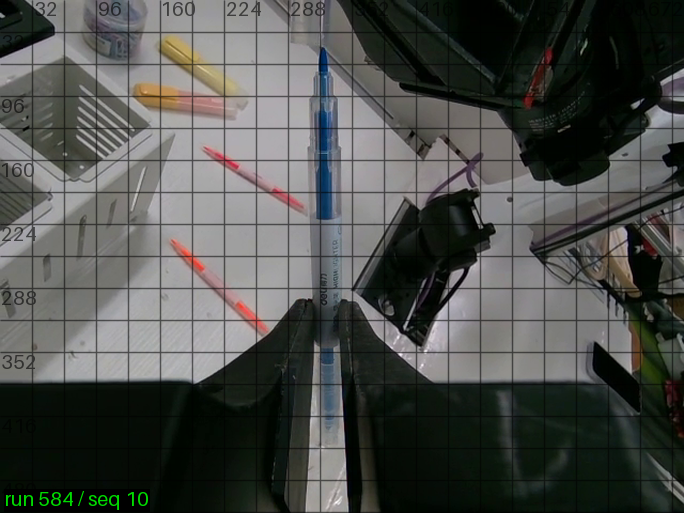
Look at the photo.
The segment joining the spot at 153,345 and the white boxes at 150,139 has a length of 18.5cm.
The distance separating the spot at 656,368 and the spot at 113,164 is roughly 350.6cm.
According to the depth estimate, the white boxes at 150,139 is 31.3cm from the camera.
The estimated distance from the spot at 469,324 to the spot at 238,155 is 40.8cm.
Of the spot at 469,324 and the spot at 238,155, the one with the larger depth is the spot at 469,324.
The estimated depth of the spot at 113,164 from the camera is 29.0cm.
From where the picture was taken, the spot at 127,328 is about 37.6cm away.
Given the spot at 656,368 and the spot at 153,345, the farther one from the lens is the spot at 656,368.
